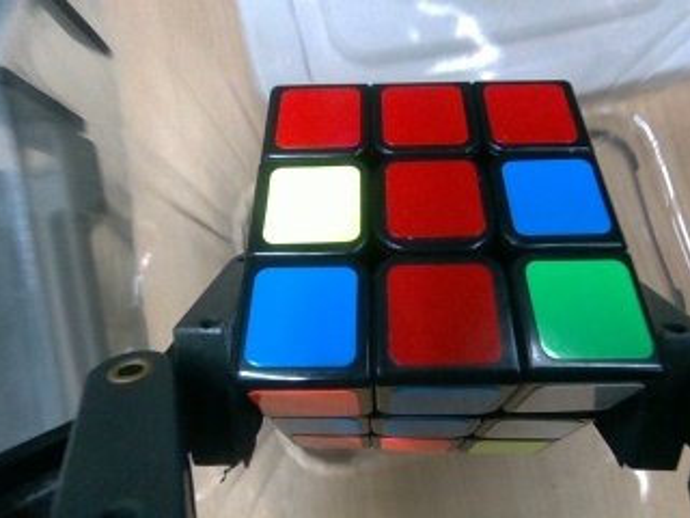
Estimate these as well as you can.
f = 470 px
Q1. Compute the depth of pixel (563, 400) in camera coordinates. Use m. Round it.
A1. Approx. 0.06 metres.

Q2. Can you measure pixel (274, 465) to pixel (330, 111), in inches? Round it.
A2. Approx. 6 inches.

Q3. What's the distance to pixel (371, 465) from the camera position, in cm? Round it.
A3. Approx. 19 centimetres.

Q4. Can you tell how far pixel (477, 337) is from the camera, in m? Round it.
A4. Approx. 0.06 metres.

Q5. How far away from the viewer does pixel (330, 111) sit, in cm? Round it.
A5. Approx. 8 centimetres.

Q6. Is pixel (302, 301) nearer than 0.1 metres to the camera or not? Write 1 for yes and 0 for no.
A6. 1

